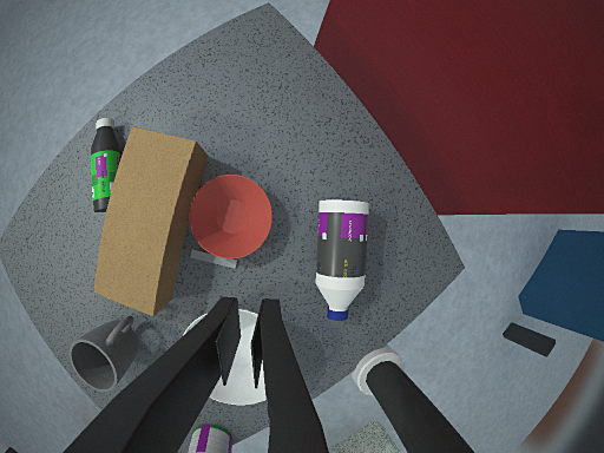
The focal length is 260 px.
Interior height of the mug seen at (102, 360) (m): 0.093 m
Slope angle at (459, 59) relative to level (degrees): 90°
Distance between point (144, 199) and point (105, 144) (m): 0.126 m
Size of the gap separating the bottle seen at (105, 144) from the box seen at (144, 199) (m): 0.009 m
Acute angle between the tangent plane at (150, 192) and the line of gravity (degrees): 90°
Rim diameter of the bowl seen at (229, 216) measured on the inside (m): 0.105 m
